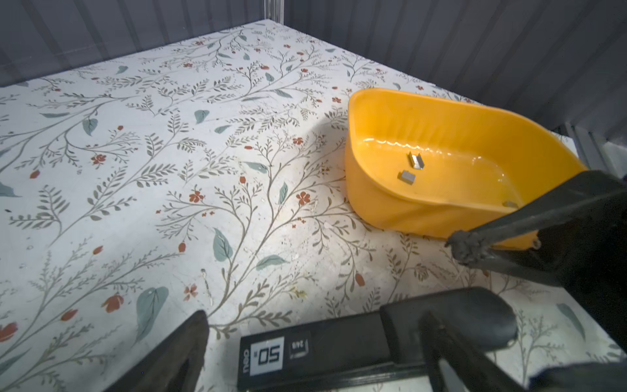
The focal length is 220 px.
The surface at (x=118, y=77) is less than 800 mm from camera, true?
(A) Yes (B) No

A

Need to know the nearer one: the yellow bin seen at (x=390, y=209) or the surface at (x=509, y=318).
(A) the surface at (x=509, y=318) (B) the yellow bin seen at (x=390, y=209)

A

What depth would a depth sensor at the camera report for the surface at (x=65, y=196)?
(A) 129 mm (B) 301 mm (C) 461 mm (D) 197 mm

D

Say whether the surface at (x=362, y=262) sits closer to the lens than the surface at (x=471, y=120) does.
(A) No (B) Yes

B

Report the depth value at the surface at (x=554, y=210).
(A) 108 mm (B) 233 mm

A

